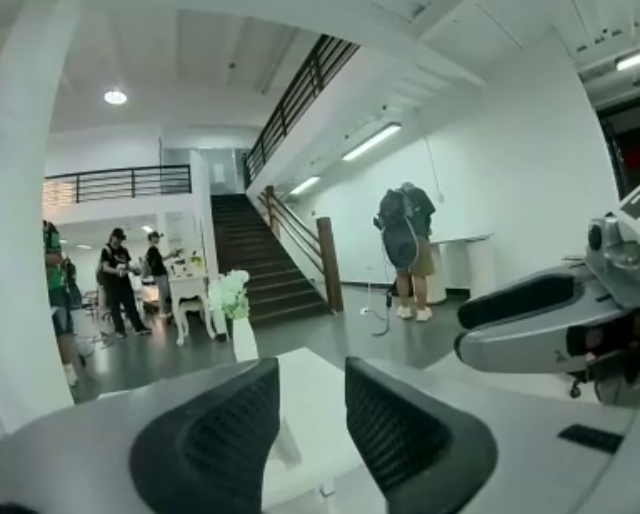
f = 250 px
In this photo, of the distant table seen at x=307, y=393 and pixel x=115, y=72, the one closer to the camera is the distant table seen at x=307, y=393.
Pixel x=317, y=207 and pixel x=315, y=306 differ in depth, and the closer of them is pixel x=315, y=306.
Pixel x=290, y=388 has a depth from the camera of 2.4 feet.
Seen from the camera, of pixel x=524, y=214 and pixel x=290, y=246 the further one is pixel x=290, y=246.
Pixel x=190, y=104 has a depth from the camera of 17.5 feet.
distance from the distant table seen at x=307, y=393 to pixel x=524, y=214 is roughly 8.8 feet
